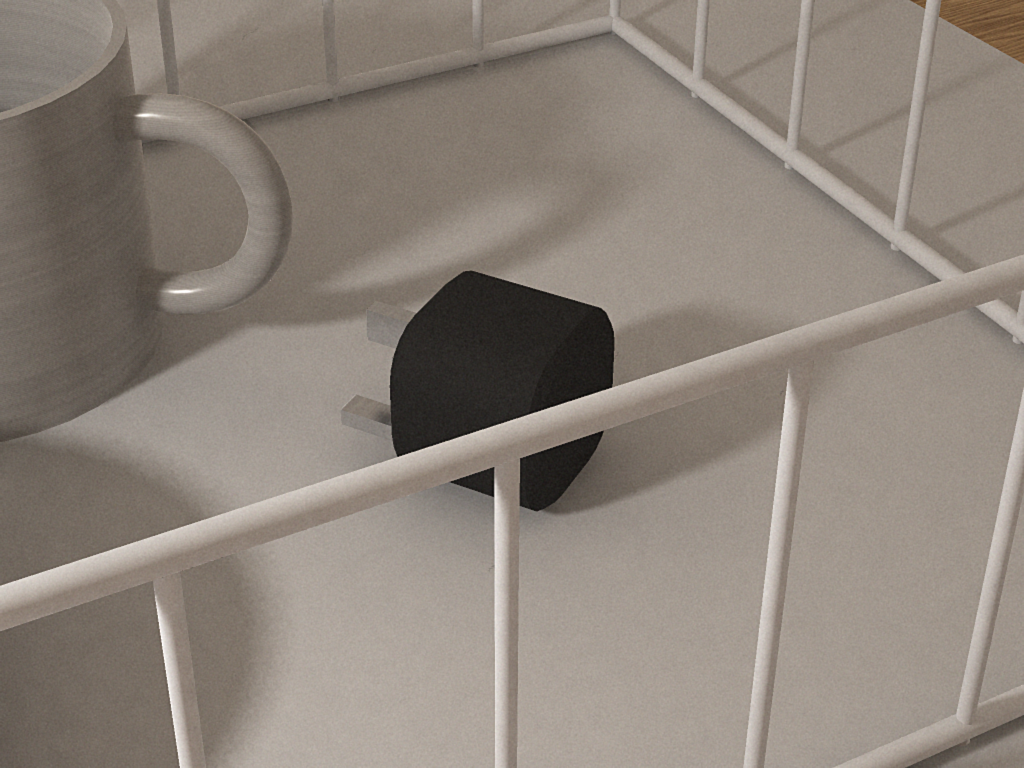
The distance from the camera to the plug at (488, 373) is 37.9 centimetres.
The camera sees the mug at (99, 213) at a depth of 40.7 centimetres.
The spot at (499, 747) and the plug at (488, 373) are 11.3 centimetres apart.
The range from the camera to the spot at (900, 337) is 45.3 centimetres.
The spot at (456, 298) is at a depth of 39.4 centimetres.
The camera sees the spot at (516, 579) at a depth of 26.2 centimetres.
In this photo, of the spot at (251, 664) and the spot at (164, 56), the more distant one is the spot at (164, 56).
